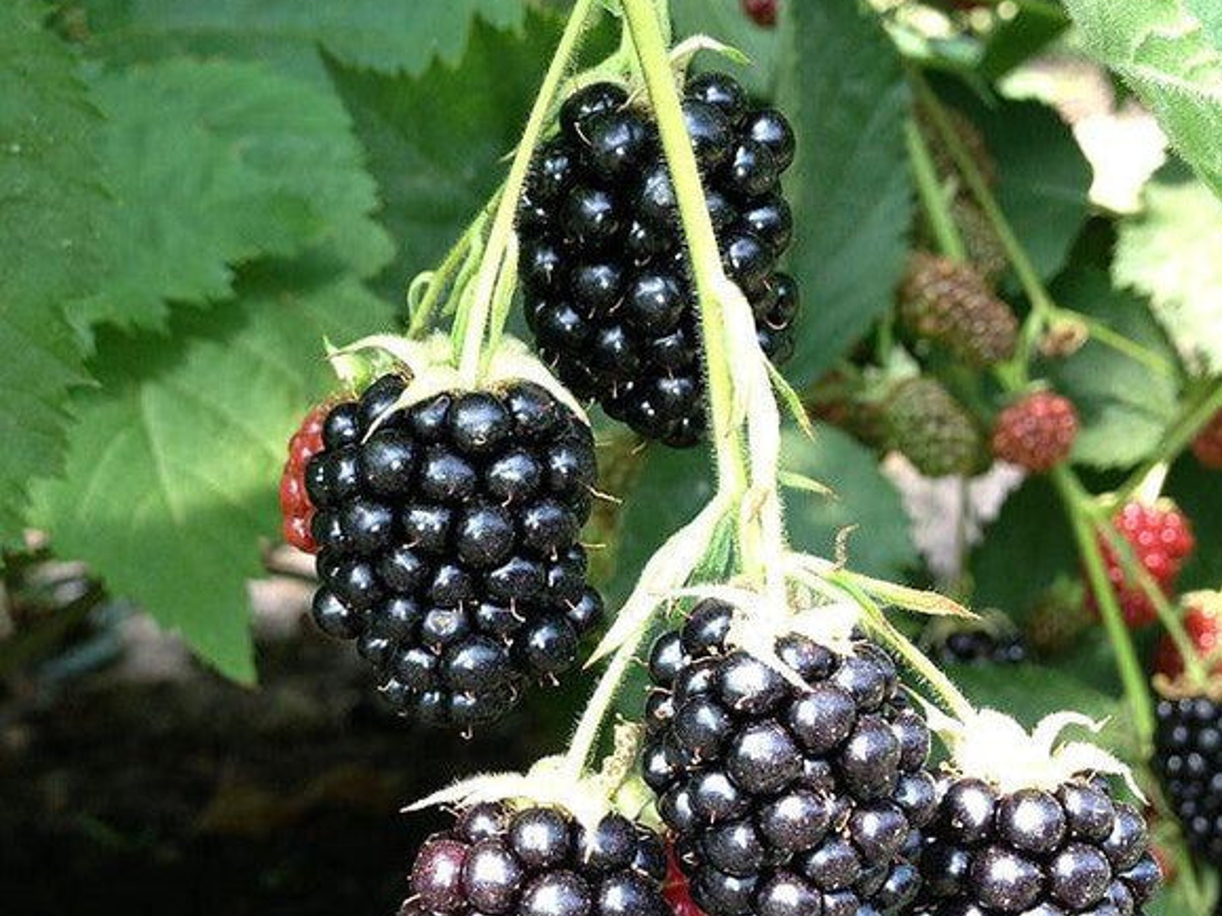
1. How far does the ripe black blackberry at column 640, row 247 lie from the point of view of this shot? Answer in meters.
Approximately 0.210m.
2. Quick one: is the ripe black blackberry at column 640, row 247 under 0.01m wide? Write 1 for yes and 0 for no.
0
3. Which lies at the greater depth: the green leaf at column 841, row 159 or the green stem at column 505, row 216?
That would be the green leaf.
